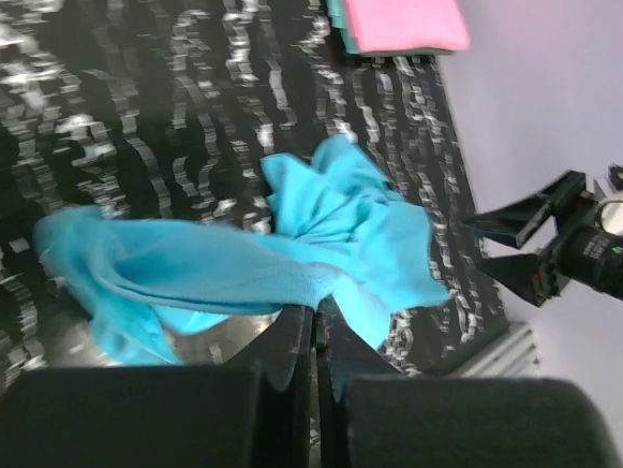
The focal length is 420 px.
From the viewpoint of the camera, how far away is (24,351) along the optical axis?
0.327 meters

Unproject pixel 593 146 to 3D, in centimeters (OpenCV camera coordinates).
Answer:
(42.9, -13.3, 62.4)

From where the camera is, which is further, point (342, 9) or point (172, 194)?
point (342, 9)

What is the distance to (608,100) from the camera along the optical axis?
1.961 ft

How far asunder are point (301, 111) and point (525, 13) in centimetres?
42.4

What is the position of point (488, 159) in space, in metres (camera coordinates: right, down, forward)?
(0.323, -0.136, 0.756)

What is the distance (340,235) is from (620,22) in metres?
0.495

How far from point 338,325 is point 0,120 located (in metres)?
0.367

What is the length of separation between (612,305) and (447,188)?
1.071ft

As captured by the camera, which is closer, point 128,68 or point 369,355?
point 369,355

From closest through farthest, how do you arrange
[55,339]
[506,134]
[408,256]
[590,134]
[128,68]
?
[55,339], [128,68], [408,256], [590,134], [506,134]

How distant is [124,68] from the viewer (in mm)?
404

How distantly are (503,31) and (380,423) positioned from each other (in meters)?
0.807

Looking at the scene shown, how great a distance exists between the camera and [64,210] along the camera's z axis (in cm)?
35.6

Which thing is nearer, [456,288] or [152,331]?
[152,331]

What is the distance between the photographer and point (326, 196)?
486 mm

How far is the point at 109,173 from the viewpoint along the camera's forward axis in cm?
38.3

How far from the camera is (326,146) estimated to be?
20.87 inches

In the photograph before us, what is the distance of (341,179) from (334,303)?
40.4 centimetres

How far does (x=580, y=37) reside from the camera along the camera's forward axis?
1.992 feet

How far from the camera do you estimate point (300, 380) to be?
0.074m

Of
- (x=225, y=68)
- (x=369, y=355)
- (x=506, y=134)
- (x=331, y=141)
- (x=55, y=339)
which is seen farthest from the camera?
(x=506, y=134)

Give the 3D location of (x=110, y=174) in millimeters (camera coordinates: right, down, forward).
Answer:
(-182, -54, 383)
